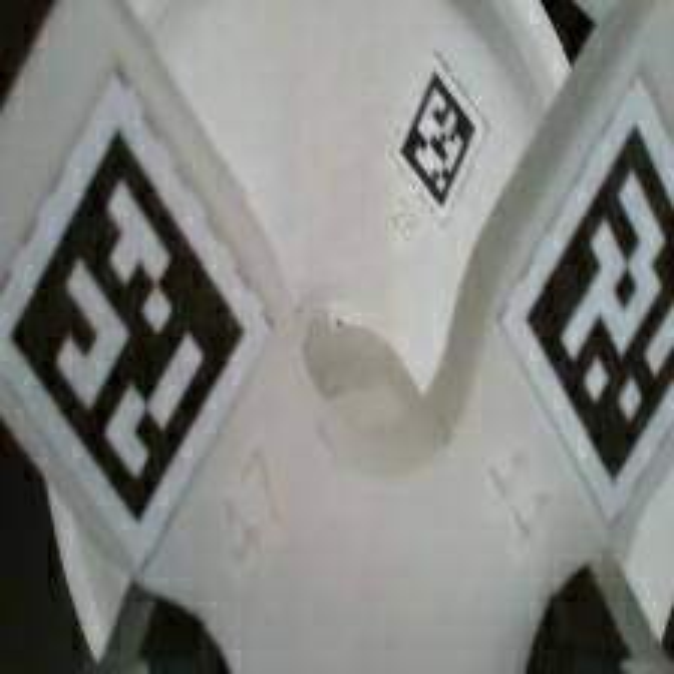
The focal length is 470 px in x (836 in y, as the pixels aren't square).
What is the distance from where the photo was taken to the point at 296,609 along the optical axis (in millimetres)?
70

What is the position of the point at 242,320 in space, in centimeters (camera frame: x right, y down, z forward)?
(-1.3, -0.1, 6.2)

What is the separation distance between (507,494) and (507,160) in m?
0.126

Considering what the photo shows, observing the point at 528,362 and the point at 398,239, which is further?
the point at 398,239

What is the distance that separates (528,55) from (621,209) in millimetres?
124

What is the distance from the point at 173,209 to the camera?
5.9cm

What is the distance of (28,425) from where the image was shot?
61 mm

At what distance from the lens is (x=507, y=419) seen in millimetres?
67

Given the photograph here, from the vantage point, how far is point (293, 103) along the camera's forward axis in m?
0.171

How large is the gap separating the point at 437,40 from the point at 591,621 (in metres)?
0.133

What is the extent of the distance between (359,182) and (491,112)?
0.168 ft

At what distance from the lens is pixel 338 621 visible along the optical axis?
7.1cm

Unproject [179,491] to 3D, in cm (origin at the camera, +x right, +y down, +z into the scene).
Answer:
(-2.2, 1.2, 6.5)

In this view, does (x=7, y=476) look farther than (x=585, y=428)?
Yes

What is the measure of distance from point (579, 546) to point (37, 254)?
77mm

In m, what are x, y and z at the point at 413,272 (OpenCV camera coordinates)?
(0.027, -0.013, 0.180)

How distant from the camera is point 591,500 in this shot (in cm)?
7.0

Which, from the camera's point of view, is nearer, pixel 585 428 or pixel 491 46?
pixel 585 428

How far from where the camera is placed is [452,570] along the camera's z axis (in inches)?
2.80

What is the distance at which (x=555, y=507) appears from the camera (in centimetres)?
7.0
